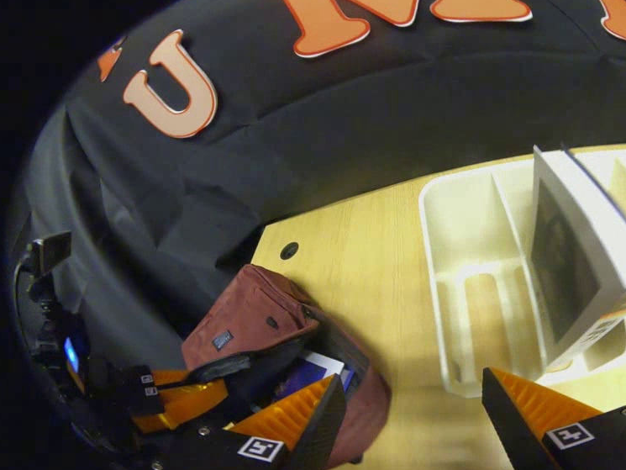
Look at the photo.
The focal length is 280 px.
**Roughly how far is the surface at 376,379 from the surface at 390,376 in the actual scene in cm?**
Roughly 5.8 cm.

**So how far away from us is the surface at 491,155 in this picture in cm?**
Roughly 45.6 cm.

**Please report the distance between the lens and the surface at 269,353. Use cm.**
Roughly 30.0 cm.

